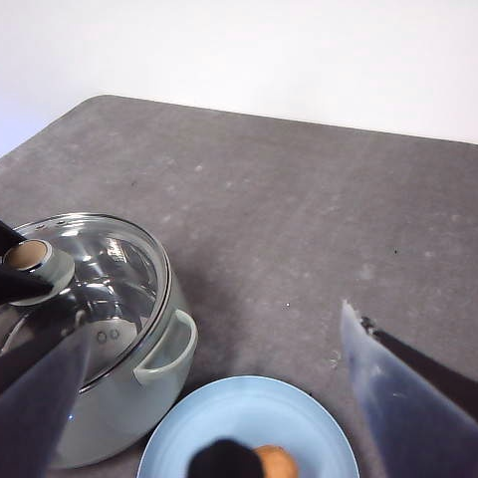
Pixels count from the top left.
Give me the in-plane correction for aiming the gripper at the plate located at x=191, y=438. (in centimetres) A rough figure will do. Digits only. Use signs: + is right and up.
[-3, -28]
Where is the potato located at x=279, y=463 vertically relative to where my hand is pointing, in the wrist camera image, in centimetres? A rough figure will do. Digits only. Count up as positive.
-24
what is distance of the plate located at x=191, y=438 to the camera
(in centimetres) A rough figure will do. Digits only.
45
Which way is the lid located at x=121, y=270 from the gripper, left or right?
left
